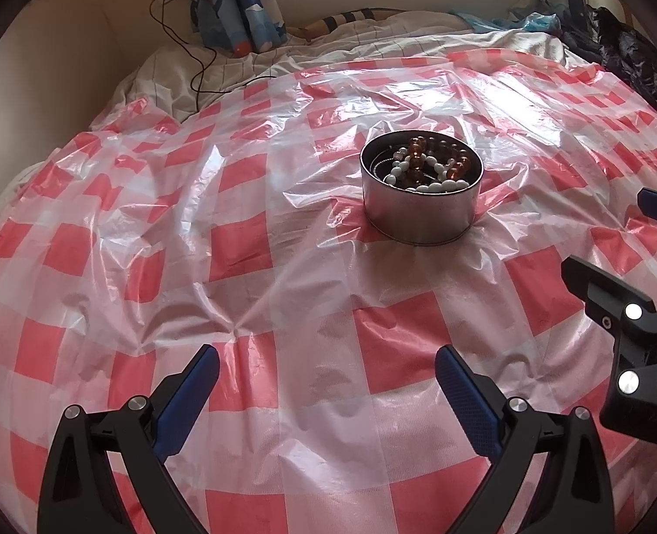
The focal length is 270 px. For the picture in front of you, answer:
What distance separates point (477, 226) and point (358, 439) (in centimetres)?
17.2

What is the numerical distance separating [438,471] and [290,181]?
25.8cm

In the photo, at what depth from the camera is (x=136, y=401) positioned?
0.061m

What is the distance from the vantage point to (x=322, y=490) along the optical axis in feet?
0.342

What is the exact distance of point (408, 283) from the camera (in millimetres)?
175

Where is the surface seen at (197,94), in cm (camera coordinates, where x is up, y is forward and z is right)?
(45.4, 53.3, -33.9)

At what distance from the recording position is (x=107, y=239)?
218 millimetres

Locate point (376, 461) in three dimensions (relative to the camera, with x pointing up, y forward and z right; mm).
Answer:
(-103, 113, 26)

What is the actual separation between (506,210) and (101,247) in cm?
38.6

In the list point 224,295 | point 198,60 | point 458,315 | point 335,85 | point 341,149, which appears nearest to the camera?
point 458,315

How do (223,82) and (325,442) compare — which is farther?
(223,82)

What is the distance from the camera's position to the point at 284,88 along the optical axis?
1.387 feet

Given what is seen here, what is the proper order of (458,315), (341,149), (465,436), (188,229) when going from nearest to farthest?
1. (465,436)
2. (458,315)
3. (188,229)
4. (341,149)

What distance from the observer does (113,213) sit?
9.39 inches

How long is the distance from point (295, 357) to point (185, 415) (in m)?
0.095

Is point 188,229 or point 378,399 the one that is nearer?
point 378,399

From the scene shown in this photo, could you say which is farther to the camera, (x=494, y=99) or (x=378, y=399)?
(x=494, y=99)

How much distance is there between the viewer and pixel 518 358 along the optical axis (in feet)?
0.419

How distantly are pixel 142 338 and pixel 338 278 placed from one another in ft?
0.607

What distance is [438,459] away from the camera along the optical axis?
0.107m

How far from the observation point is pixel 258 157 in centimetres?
29.1

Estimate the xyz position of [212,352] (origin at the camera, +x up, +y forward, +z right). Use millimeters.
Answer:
(-37, 106, -51)

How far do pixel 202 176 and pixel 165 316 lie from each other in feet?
0.570
